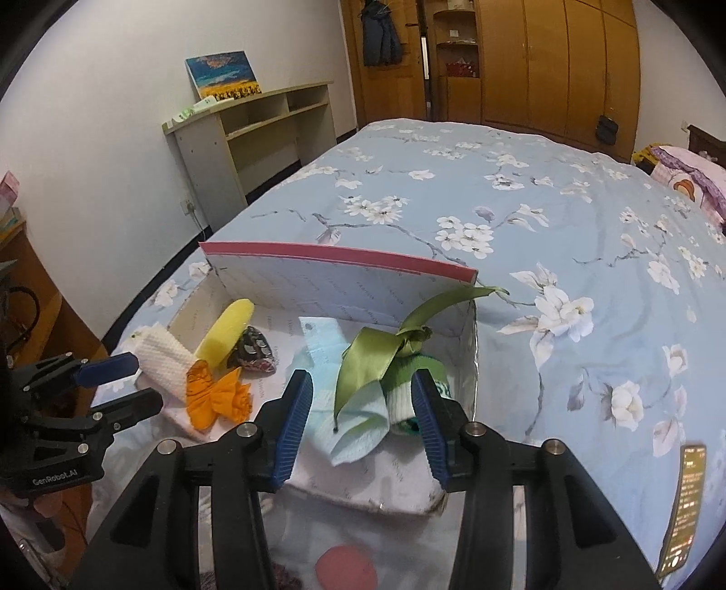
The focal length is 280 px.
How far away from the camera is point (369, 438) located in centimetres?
14.3

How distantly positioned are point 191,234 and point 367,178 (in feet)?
4.090

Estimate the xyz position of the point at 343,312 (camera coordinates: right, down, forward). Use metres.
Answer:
(-0.020, 0.007, 0.277)

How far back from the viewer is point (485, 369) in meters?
0.222

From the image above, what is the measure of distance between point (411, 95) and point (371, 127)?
2.035 metres

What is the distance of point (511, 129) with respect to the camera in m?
1.913

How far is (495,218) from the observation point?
1.299ft

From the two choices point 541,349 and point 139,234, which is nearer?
point 541,349

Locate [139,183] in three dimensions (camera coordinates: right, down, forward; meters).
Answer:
(-1.078, -0.582, 0.915)

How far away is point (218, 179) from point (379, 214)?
1121mm

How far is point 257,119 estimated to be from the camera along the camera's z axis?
1331mm

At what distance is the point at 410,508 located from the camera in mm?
157

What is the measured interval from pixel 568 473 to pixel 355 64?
3.566m

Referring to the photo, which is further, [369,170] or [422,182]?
[369,170]

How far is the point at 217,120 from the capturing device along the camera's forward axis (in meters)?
0.890

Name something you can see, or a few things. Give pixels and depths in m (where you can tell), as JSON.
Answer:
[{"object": "pale blue face mask", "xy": [359, 418], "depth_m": 0.144}, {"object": "green satin ribbon", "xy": [377, 359], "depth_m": 0.151}, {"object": "green-and-white sock", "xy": [404, 386]}]

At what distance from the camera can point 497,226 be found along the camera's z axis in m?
0.379
